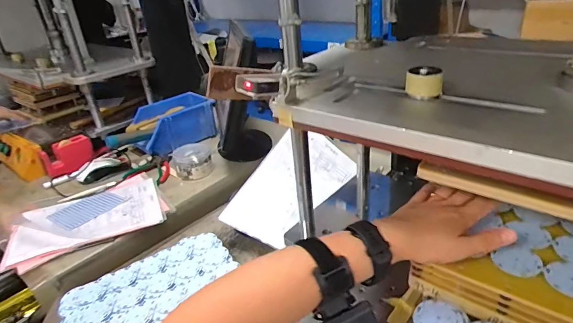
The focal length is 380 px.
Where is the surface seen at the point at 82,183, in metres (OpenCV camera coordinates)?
(-0.538, 0.059, 0.995)

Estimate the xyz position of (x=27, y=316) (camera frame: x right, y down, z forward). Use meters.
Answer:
(-0.562, 0.336, 0.818)

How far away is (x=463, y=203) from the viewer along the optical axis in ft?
1.392

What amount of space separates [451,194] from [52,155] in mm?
1015

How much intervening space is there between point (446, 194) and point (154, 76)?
106.3 centimetres

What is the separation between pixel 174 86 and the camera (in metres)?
1.372

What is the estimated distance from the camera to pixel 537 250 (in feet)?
1.339

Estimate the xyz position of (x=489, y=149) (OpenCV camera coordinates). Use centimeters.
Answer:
(15.0, -0.9, 27.9)

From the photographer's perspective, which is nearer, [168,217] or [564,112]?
[564,112]

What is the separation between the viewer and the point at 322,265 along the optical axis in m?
0.344

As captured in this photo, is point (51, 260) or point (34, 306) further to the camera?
point (34, 306)

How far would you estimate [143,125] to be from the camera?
3.682 feet

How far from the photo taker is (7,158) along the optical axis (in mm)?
1052

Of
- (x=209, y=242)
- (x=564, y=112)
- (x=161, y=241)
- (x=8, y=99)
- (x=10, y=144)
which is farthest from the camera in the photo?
(x=8, y=99)

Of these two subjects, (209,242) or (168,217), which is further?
(168,217)

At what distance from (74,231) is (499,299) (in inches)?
31.08

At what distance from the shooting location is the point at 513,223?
451 mm

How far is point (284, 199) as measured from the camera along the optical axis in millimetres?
744

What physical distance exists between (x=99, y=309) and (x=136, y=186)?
412 mm

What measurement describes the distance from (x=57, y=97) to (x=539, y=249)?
4.436 feet

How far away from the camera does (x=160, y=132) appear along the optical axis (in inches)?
42.56

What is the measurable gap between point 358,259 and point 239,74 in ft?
0.672

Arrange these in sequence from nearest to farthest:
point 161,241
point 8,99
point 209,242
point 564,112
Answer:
point 564,112
point 209,242
point 161,241
point 8,99
